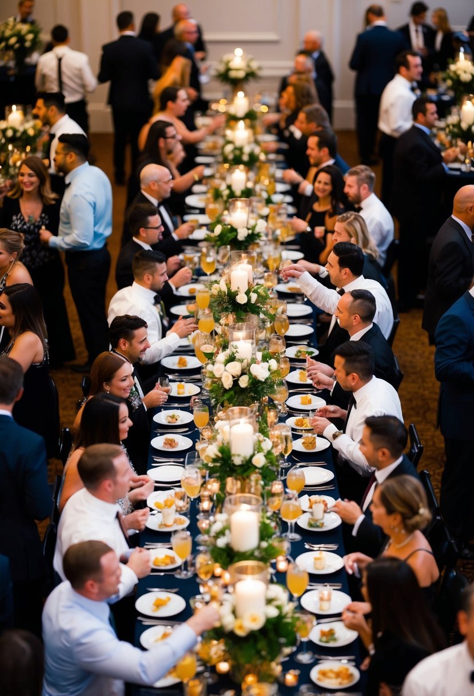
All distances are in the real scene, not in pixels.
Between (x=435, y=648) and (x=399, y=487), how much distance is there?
0.57 m

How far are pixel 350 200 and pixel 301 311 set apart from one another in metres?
1.33

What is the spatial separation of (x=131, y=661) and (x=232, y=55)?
391 inches

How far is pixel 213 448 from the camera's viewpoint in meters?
3.78

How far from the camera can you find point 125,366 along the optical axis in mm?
4523

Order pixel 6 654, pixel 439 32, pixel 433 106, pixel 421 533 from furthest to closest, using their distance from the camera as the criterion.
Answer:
pixel 439 32, pixel 433 106, pixel 421 533, pixel 6 654

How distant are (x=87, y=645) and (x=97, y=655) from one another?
49 mm

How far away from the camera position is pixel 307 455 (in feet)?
15.0

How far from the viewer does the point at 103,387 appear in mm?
4527

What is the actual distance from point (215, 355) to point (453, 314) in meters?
1.31

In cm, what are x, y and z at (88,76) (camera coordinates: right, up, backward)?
(-184, 335, -1150)

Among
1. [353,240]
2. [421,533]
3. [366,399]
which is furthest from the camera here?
[353,240]

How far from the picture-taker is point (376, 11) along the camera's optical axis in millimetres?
12500

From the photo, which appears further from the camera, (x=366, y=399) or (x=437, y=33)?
(x=437, y=33)

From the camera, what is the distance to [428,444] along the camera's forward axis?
648 centimetres

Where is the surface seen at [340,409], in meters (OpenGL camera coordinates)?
(0.54, -0.32, -4.85)

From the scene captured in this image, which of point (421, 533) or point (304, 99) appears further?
point (304, 99)

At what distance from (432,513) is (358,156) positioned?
10365 mm

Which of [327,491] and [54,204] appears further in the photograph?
[54,204]

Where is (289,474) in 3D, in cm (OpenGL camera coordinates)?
(22, -54, -393)

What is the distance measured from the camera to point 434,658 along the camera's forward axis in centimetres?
284

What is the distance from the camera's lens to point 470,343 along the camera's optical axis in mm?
4965

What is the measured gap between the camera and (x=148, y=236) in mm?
6359
